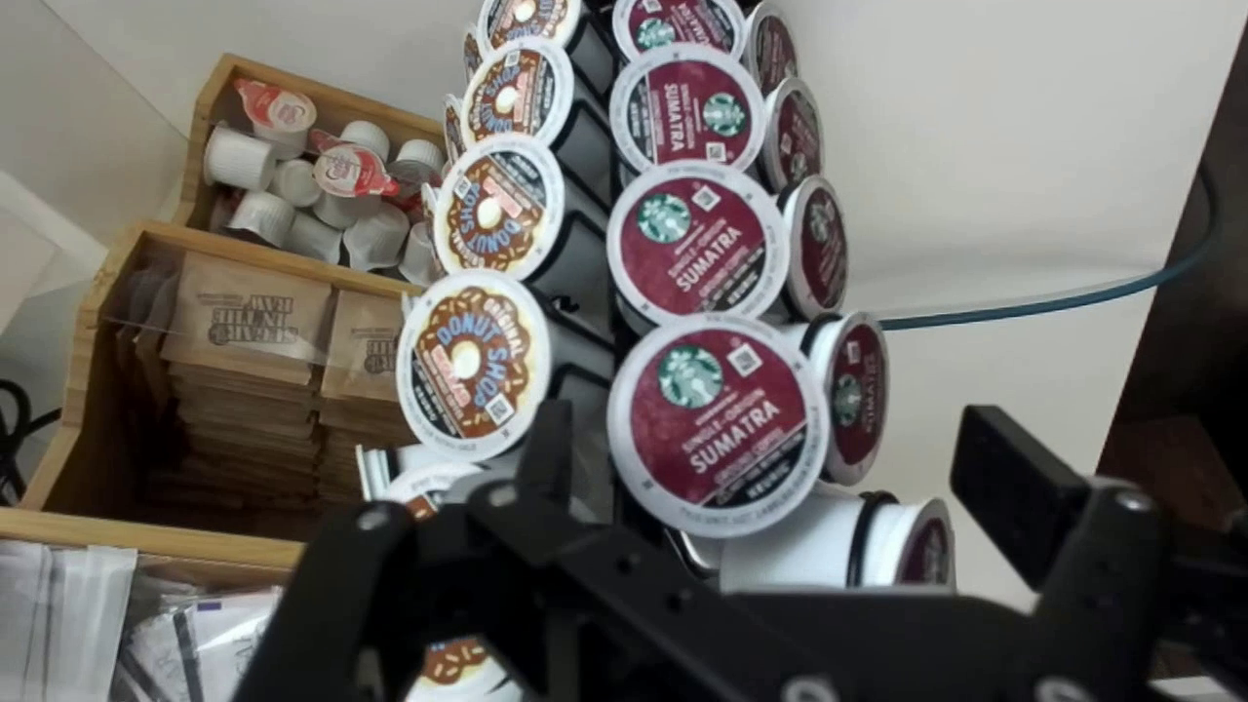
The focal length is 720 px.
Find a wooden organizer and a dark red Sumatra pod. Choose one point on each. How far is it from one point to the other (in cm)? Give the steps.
Wooden organizer: at (141, 245), depth: about 31.8 cm
Dark red Sumatra pod: at (721, 420), depth: about 15.9 cm
Gap in the image plane: about 24.5 cm
Depth gap = 31.8 - 15.9 = 15.9 cm
Total distance = sqrt(gap in the image plane^2 + depth gap^2) = sqrt(24.5^2 + 15.9^2) = 29.2 cm
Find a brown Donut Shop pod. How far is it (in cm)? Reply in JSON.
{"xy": [473, 365], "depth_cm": 18.3}
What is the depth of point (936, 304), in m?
0.570
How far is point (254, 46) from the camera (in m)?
0.397
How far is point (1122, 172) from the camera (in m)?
0.468
